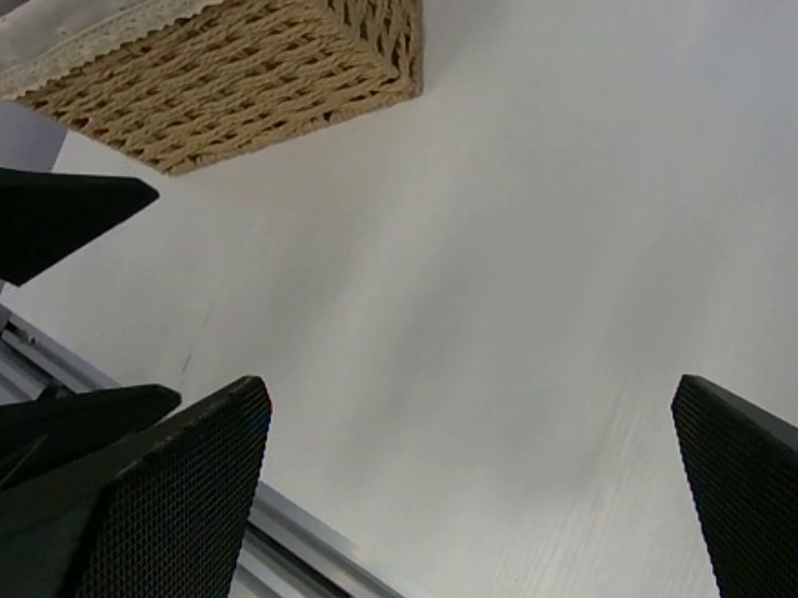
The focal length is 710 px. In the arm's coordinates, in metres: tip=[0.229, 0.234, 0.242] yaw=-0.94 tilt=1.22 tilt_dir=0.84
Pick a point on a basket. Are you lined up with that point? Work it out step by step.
Basket: pixel (309, 48)
Where the gripper would land if it went straight down: (708, 461)
Offset right in the picture: about -0.188 m
Offset up in the picture: about 0.244 m
Picture right, in the arm's axes = (cos(yaw), sin(yaw)) = (cos(-0.94), sin(-0.94)) = (0.590, -0.808)
Picture up, in the arm's axes = (-sin(yaw), cos(yaw)) = (0.808, 0.590)
Move = offset right * picture right + offset up * picture up = -0.188 * (0.590, -0.808) + 0.244 * (0.808, 0.590) = (0.086, 0.296) m
New position = tip + move = (0.229, 0.234) + (0.086, 0.296) = (0.315, 0.530) m
Distance to move = sqrt(0.086^2 + 0.296^2) = 0.308 m
Lined up (within 0.02 m)? 0.308 >= 0.02, so no
